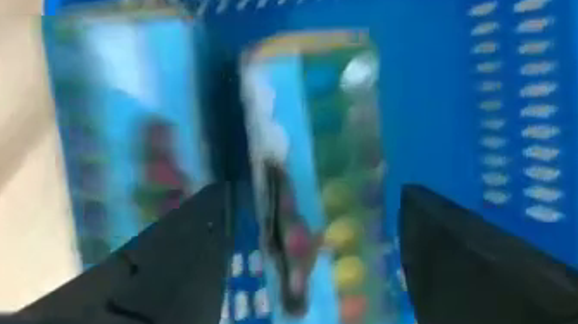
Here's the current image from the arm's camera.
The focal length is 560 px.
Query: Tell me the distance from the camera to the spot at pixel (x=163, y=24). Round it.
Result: About 10 cm
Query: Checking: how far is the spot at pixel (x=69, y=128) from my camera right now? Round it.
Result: About 11 cm
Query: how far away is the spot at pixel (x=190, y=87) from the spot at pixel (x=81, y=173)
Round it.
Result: About 3 cm
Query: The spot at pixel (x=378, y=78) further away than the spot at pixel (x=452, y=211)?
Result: Yes
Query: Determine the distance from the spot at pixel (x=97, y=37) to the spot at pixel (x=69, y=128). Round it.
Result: About 2 cm
